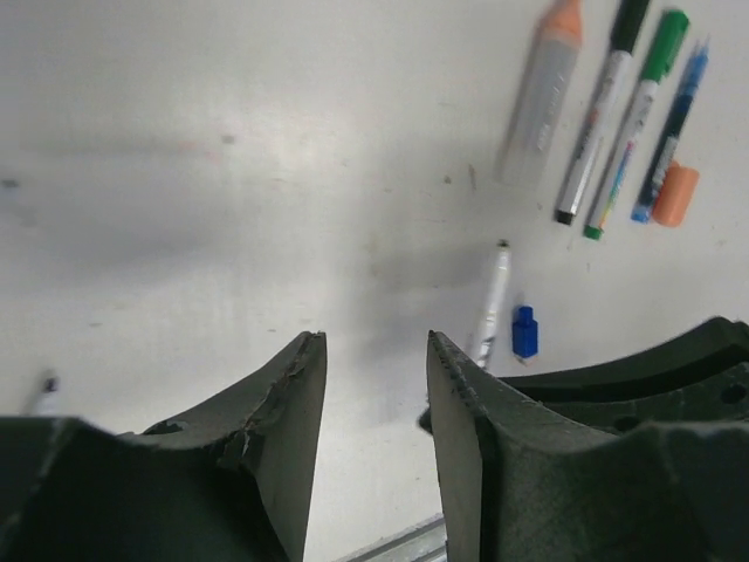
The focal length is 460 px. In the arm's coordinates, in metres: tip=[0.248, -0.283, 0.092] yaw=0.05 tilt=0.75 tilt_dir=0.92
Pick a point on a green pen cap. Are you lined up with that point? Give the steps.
Green pen cap: at (674, 22)
Going straight down, the gripper lands at: (292, 279)
Gap right in the image ≈ 0.238 m
Gap up in the image ≈ 0.125 m
Image right, in the arm's axes = (cos(yaw), sin(yaw)) = (cos(0.05), sin(0.05)) = (0.999, 0.050)
Image up, in the arm's axes = (-sin(yaw), cos(yaw)) = (-0.050, 0.999)
Move = gap right · image right + gap up · image up = 0.238 · (0.999, 0.050) + 0.125 · (-0.050, 0.999) = (0.232, 0.137) m
Target = tip + move = (0.248, -0.283) + (0.232, 0.137) = (0.480, -0.146) m
Length of the move = √(0.232² + 0.137²) = 0.269 m
Lined up (within 0.02 m)? 0.269 ≥ 0.02, so no
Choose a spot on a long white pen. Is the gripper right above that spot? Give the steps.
Long white pen: at (482, 340)
Going straight down, the gripper lands at: (292, 279)
Gap right in the image ≈ 0.120 m
Gap up in the image ≈ -0.059 m
Image right, in the arm's axes = (cos(yaw), sin(yaw)) = (cos(0.05), sin(0.05)) = (0.999, 0.050)
Image up, in the arm's axes = (-sin(yaw), cos(yaw)) = (-0.050, 0.999)
Move = gap right · image right + gap up · image up = 0.120 · (0.999, 0.050) + (-0.059) · (-0.050, 0.999) = (0.123, -0.053) m
Target = tip + move = (0.248, -0.283) + (0.123, -0.053) = (0.371, -0.336) m
Length of the move = √(0.123² + (-0.053)²) = 0.134 m
Lined up (within 0.02 m)? 0.134 ≥ 0.02, so no
